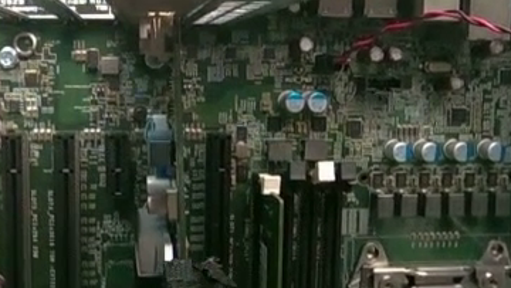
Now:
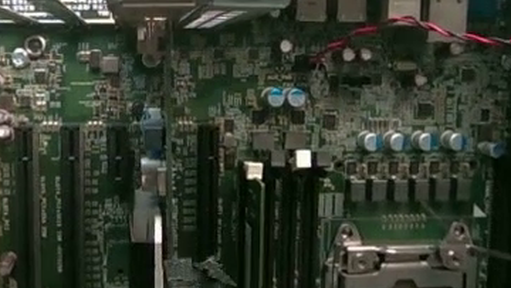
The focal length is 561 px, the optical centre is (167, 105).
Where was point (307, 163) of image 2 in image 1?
[330, 176]
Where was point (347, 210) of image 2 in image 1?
[372, 228]
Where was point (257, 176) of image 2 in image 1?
[274, 191]
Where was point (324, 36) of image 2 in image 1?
[348, 33]
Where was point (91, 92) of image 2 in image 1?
[88, 96]
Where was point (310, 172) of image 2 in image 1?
[333, 186]
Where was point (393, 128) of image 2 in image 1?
[424, 136]
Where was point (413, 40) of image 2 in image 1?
[448, 38]
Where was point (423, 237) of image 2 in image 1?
[457, 257]
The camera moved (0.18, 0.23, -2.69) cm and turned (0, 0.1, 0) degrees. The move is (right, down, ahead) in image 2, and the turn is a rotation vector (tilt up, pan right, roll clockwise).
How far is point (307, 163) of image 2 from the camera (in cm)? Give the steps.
Match in image 1: (330, 176)
Lens distortion: small
With the camera's turn undone = (330, 176) rotated by (0, -0.1, 0) degrees = (329, 176)
Parallax in x = 329 - 307 = 22 px
Pixels from centre = 329 - 167 = 162 px
Depth = (focal length * move right - pixels from centre * move ahead) / parallax = (561 * 0.18 - 162 * (-2.69)) / 22 = (100.98 - (-435.78)) / 22 = 536.76 / 22 = 24.4 cm
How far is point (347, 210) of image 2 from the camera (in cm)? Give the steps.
Match in image 1: (372, 228)
Lens distortion: small
With the camera's turn undone = (372, 228) rotated by (0, -0.1, 0) degrees = (371, 228)
Parallax in x = 371 - 347 = 24 px
Pixels from centre = 371 - 167 = 204 px
Depth = (focal length * move right - pixels from centre * move ahead) / parallax = (561 * 0.18 - 204 * (-2.69)) / 24 = (100.98 - (-548.76)) / 24 = 649.74 / 24 = 27.1 cm
